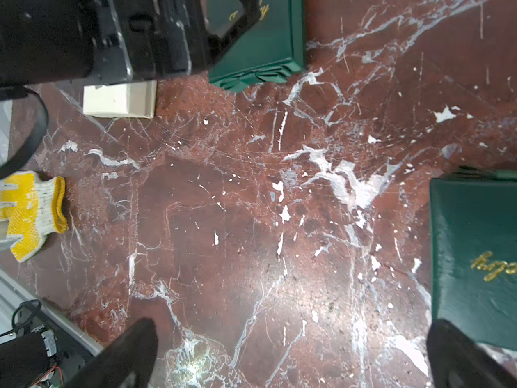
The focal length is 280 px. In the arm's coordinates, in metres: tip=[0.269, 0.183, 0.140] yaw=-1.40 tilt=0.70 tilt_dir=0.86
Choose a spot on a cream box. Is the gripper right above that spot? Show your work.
Cream box: pixel (120, 99)
Going straight down, the gripper lands at: (372, 253)
Offset right in the image ~ -0.256 m
Offset up in the image ~ 0.135 m
Image right, in the arm's axes = (cos(yaw), sin(yaw)) = (cos(-1.40), sin(-1.40)) = (0.170, -0.985)
Image up, in the arm's axes = (-sin(yaw), cos(yaw)) = (0.985, 0.170)
Move = offset right * image right + offset up * image up = -0.256 * (0.170, -0.985) + 0.135 * (0.985, 0.170) = (0.089, 0.275) m
Goal = tip + move = (0.269, 0.183) + (0.089, 0.275) = (0.358, 0.458) m
Distance to move = sqrt(0.089**2 + 0.275**2) = 0.289 m
Lined up (within 0.02 m)? 0.289 >= 0.02, so no
